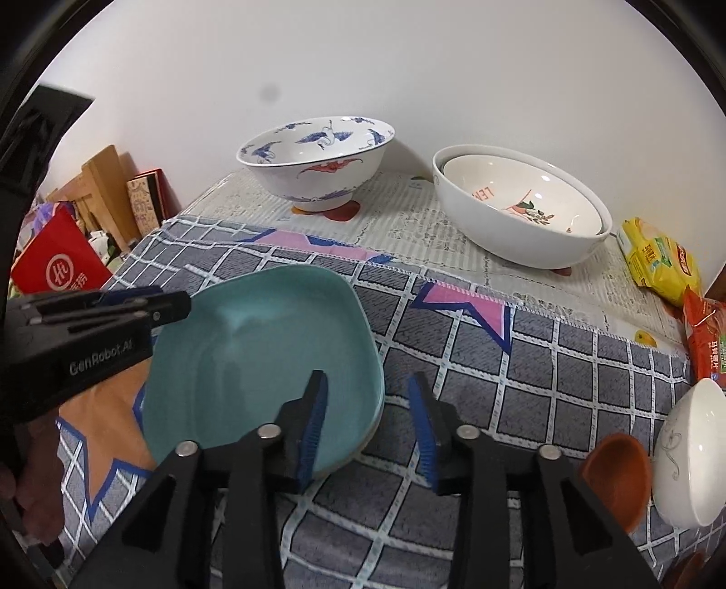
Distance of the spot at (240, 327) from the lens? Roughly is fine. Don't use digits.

Nineteen centimetres.

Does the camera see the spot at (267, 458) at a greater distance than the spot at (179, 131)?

No.

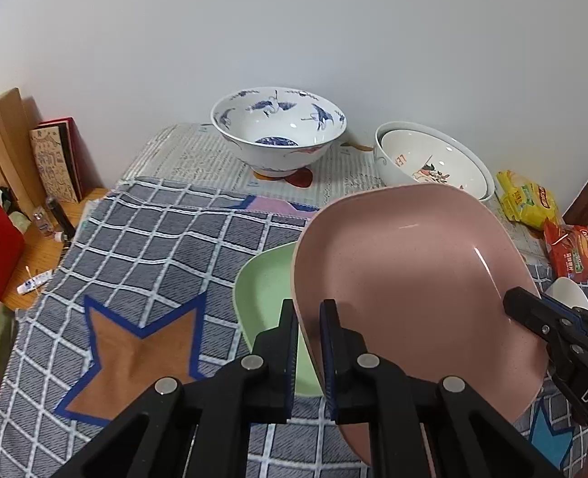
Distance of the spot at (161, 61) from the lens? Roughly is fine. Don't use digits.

Thirty-eight centimetres.

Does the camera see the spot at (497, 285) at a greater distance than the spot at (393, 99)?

No.

